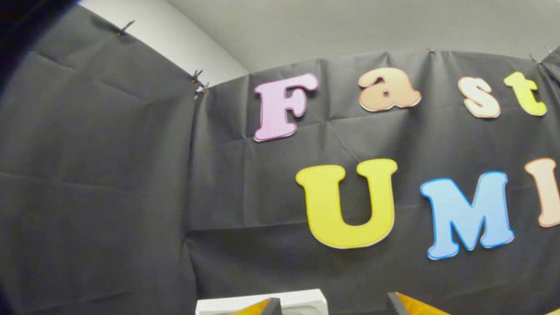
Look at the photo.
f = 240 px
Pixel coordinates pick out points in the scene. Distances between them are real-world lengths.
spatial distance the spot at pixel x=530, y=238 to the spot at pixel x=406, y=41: 2.333 m
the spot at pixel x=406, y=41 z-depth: 1.951 m
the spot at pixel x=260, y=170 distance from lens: 0.933 m
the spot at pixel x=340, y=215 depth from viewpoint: 0.762 m
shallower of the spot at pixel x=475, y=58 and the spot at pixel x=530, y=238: The spot at pixel x=530, y=238
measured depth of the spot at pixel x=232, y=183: 0.944 m
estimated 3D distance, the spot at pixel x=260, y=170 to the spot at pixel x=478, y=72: 1.149 m
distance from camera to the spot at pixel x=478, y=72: 0.770 m
